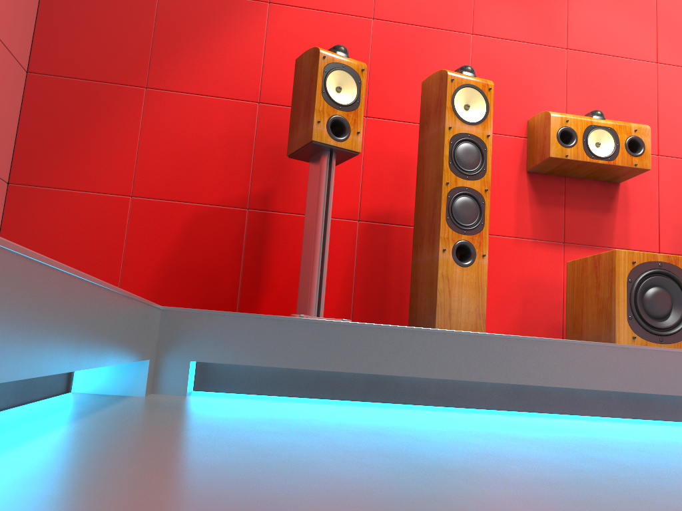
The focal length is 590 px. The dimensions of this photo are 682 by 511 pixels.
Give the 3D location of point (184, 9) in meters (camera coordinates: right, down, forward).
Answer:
(-0.72, -1.13, 2.71)

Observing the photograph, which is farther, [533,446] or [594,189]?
[594,189]

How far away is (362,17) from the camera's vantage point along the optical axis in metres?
2.84

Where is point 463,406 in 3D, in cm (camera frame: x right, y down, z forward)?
(42, 52, 203)

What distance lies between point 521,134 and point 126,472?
2587mm

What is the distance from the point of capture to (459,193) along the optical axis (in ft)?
7.15

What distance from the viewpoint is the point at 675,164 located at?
9.78 feet

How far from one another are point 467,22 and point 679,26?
1.17 m

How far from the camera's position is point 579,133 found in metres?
2.66

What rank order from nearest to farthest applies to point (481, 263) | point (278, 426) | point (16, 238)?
point (278, 426), point (481, 263), point (16, 238)

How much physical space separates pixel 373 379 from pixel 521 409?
21.2 inches

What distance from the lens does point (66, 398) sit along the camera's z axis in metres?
1.42

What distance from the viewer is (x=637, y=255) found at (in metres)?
2.19

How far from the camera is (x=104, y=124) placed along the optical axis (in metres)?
2.58

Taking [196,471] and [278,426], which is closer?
[196,471]

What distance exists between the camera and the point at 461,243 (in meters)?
2.16

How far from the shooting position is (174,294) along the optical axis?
8.25 ft

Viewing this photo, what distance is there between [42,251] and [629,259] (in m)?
2.33

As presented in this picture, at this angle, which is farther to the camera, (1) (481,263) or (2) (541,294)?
(2) (541,294)

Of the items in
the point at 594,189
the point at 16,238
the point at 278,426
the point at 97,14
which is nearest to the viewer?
the point at 278,426

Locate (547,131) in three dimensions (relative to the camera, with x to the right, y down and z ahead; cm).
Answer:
(93, -56, 268)

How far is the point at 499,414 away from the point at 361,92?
4.09ft

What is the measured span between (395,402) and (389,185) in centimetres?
110
